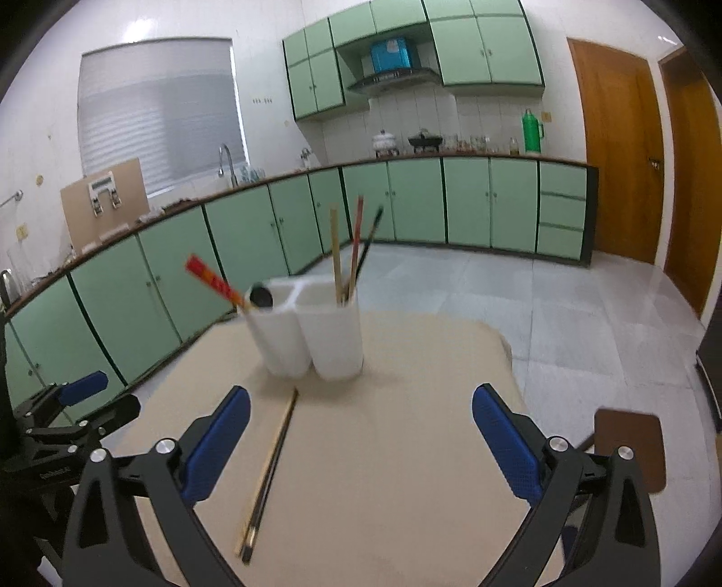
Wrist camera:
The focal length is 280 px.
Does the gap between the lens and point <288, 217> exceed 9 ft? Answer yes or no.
No.

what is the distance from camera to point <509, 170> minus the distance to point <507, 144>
-0.9 ft.

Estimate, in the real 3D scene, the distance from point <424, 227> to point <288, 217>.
3.6 ft.

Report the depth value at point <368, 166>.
7.0 ft.

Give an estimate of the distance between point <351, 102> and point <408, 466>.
9.0 ft.

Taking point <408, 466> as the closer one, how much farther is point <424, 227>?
6.3 ft.

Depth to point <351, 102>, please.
6.8 ft.

